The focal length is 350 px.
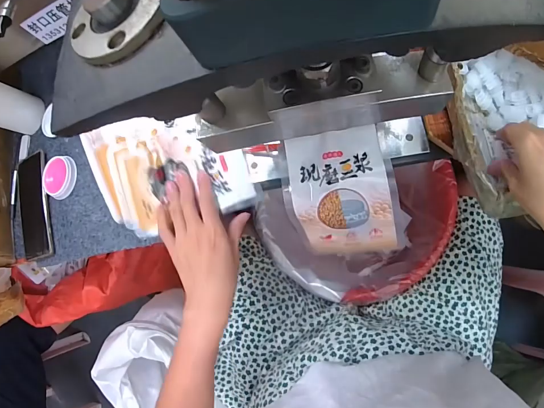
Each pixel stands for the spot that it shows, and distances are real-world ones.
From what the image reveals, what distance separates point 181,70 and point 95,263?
2.001 feet

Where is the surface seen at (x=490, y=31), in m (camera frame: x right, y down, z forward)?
(0.085, -0.068, 0.106)

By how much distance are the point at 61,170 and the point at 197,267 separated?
0.831ft

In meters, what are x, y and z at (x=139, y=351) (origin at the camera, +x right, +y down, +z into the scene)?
(-0.251, 0.274, 0.579)

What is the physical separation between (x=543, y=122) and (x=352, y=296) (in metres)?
0.377

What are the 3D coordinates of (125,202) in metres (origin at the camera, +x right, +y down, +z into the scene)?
(-0.178, -0.001, 0.399)

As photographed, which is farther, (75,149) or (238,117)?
(75,149)

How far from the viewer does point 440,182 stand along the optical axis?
1.746ft

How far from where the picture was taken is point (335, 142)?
1.071 ft

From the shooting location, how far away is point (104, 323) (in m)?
1.080

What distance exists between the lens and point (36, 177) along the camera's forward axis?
44.8 centimetres

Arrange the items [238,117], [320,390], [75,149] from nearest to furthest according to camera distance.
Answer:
[238,117], [320,390], [75,149]

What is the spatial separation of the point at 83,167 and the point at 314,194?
1.064 feet

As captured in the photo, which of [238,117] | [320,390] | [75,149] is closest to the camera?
[238,117]

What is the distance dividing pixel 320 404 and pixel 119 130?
37.9 cm

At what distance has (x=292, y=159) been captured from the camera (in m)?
0.339

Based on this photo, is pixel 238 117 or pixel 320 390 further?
pixel 320 390

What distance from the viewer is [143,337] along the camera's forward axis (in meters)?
0.586

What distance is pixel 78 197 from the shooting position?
1.413 feet

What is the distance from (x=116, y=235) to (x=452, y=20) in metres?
0.419

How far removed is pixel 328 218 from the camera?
1.099 feet

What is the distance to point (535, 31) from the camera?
0.101m
